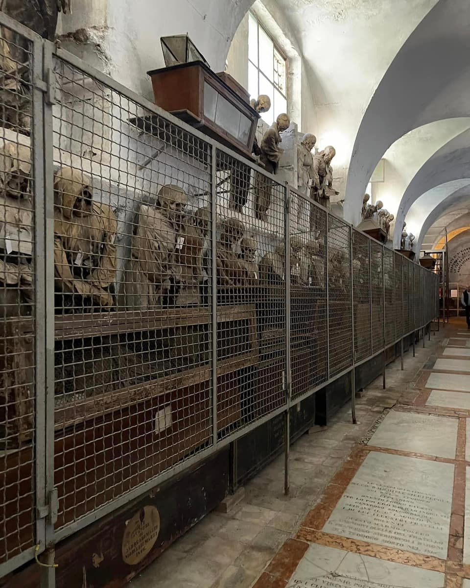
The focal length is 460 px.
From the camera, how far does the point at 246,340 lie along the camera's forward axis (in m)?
3.13

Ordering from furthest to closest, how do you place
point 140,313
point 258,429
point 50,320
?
point 258,429 → point 140,313 → point 50,320

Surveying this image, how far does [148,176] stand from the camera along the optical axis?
381cm

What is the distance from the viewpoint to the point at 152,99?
4.06 m

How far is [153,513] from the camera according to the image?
7.66ft

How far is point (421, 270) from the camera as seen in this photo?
495 inches

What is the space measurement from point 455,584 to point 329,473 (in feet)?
4.88

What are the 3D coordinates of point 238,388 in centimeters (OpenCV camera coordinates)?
(2, 64, 308)

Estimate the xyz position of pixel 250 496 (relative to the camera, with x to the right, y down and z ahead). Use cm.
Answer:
(11, 143, 323)

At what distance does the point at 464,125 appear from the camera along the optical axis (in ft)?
46.2

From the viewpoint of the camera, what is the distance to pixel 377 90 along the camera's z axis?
902 centimetres

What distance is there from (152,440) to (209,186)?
1.29 metres

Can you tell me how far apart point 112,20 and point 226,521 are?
376 centimetres

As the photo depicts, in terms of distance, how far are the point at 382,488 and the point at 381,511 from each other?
0.36m

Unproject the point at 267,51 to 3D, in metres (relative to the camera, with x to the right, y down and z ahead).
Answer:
(0.57, -4.33, 8.13)

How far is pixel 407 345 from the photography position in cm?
1139

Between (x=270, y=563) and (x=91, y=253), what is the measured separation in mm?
1874

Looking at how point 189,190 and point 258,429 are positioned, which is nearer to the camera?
point 189,190

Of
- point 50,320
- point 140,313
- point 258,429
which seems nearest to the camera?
point 50,320

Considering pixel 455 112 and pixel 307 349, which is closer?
pixel 307 349

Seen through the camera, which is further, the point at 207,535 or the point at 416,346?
the point at 416,346

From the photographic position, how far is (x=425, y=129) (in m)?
14.4

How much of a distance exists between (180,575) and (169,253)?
1.62 meters
